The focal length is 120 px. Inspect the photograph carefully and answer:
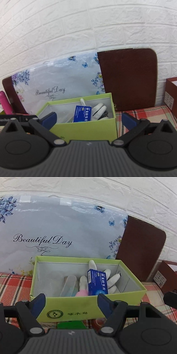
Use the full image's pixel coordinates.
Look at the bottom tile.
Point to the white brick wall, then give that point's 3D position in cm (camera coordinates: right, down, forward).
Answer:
(73, 177), at (-3.1, -23.4, 25.8)

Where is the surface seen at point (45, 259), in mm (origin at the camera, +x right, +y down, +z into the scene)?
(-122, -17, 328)

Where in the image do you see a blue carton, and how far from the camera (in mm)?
[96,283], 322 mm

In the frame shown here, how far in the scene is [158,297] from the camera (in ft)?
1.408

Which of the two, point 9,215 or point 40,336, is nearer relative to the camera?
point 40,336

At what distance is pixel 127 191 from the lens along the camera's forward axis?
0.305 metres

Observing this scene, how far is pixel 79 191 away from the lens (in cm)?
28.4

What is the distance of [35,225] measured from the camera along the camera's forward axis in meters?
0.288

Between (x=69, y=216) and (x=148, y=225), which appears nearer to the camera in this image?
(x=69, y=216)

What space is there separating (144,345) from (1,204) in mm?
374

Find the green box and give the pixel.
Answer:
(89, 307)

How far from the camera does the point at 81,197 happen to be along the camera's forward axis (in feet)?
0.966

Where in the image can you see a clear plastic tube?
(68,286)

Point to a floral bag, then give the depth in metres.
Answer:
[47, 234], 0.311 metres

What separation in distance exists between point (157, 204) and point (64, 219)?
0.333 m

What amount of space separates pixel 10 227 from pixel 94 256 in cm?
27.2

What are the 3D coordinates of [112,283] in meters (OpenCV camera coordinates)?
(0.074, 0.055, 0.366)

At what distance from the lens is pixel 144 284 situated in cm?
48.4

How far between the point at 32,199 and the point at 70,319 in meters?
0.311

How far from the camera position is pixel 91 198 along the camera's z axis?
0.989 feet

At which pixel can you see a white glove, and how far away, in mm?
(112,278), 372 mm

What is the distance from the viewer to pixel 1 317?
0.061 metres

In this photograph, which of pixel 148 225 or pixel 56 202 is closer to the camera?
pixel 56 202
